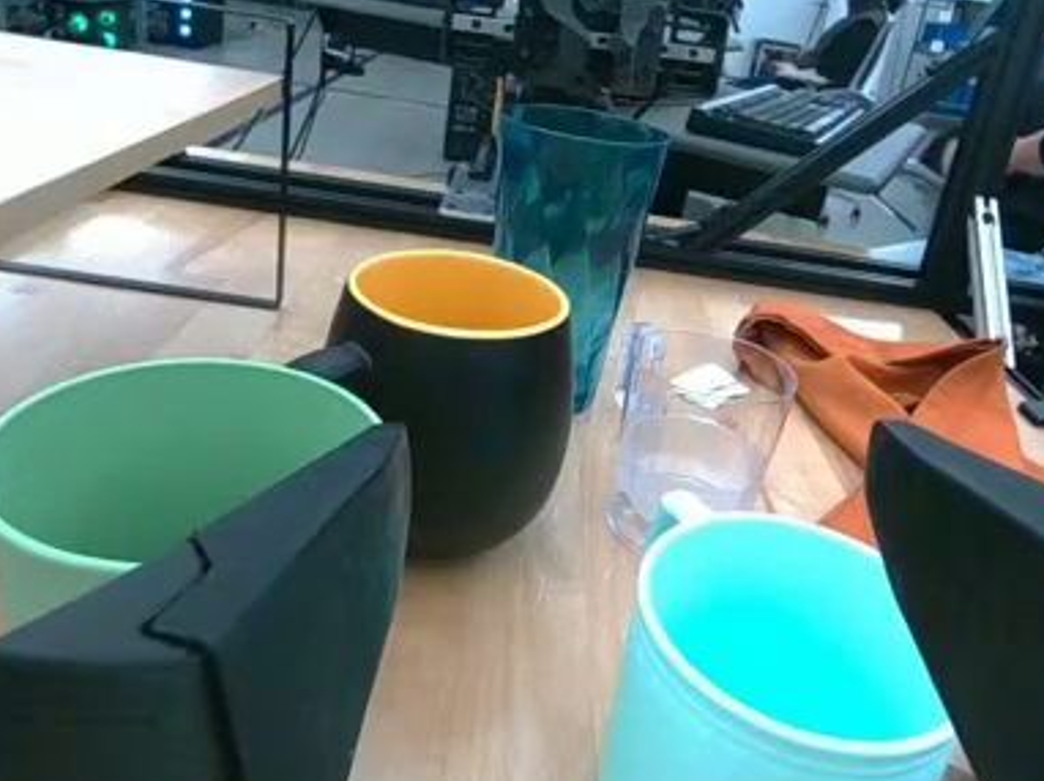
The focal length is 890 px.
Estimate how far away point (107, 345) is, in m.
0.485
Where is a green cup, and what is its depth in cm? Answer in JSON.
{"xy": [148, 443], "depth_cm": 22.3}
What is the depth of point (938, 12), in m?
3.986
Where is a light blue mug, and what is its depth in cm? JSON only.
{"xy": [736, 725], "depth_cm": 19.0}
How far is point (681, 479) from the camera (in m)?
0.379
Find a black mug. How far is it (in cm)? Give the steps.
Position in the image: (452, 304)
Opposite edges: (446, 251), (459, 554)
Span in pixels = √((459 − 446)² + (554 − 251)²) = 303 px
Physical span ≈ 12.7 cm
Distance from the camera = focal length × physical span / span in pixels = 890 × 12.7 / 303 = 37.3 cm
